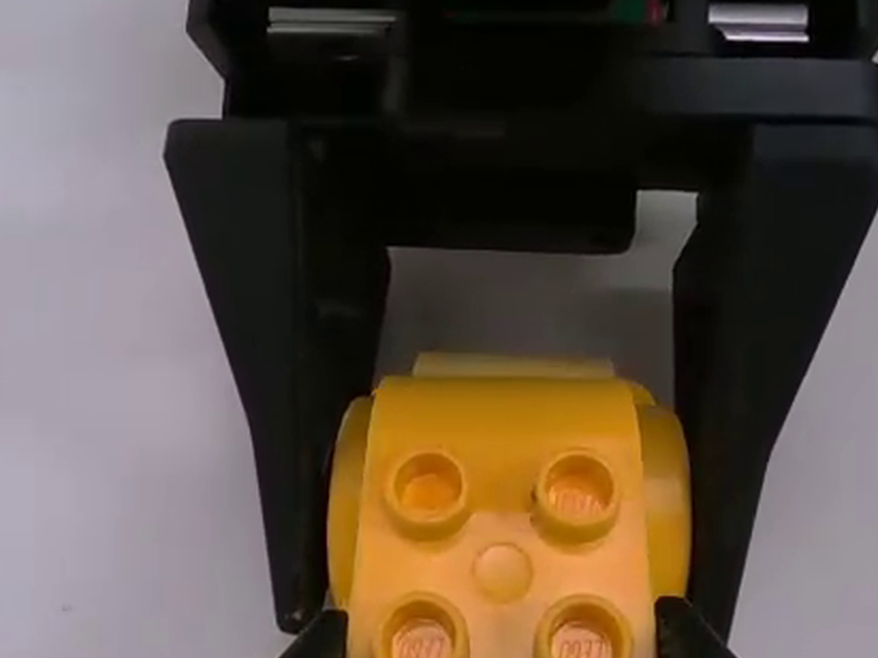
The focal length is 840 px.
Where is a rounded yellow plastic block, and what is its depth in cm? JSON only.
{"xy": [505, 518], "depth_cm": 9.4}
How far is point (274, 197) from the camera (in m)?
0.12
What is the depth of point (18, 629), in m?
0.15
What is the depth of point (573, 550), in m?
0.09
